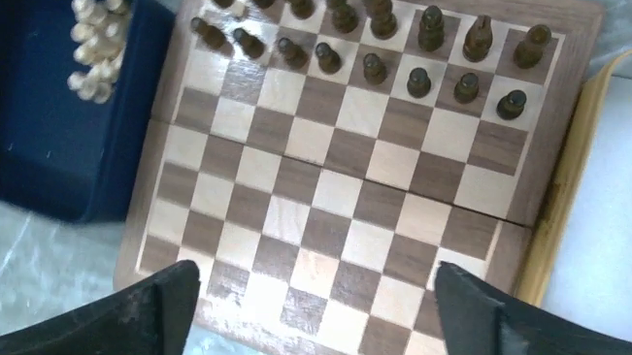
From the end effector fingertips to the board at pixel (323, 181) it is 15.4 cm.
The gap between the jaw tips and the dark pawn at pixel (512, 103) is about 16.9 cm.
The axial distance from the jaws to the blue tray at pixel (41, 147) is 21.1 cm.
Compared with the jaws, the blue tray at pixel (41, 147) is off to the left.
